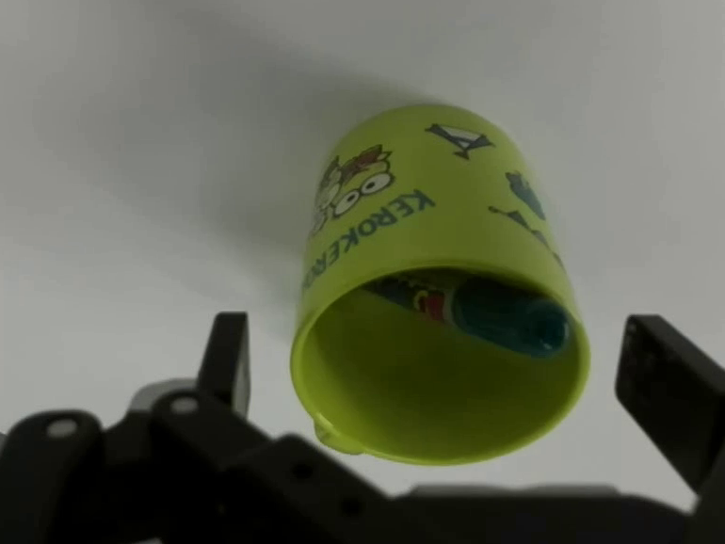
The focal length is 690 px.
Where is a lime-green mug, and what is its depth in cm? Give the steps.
Pixel: (424, 397)
Edges: (425, 463), (475, 115)
Span in the image = sqrt((475 - 425)**2 + (463 - 115)**2) = 352 px
Real span ~ 11.8 cm
Depth = focal length * real span / span in the image = 690 * 11.8 / 352 = 23.1 cm
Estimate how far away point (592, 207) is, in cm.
26.9
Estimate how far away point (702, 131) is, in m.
0.246
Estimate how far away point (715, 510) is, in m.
0.083
